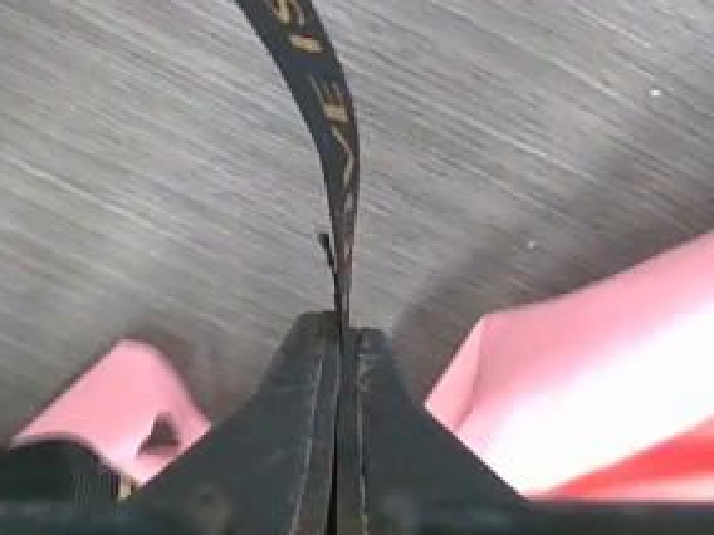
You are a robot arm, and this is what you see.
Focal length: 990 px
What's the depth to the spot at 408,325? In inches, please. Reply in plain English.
The spot at 408,325 has a depth from the camera of 11.2 in.

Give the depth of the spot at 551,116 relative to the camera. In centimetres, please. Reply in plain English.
In camera coordinates, the spot at 551,116 has a depth of 28.5 cm.

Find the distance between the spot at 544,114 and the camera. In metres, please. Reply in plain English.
The spot at 544,114 appears at a camera distance of 0.284 m.

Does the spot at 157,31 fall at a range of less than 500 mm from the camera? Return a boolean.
true

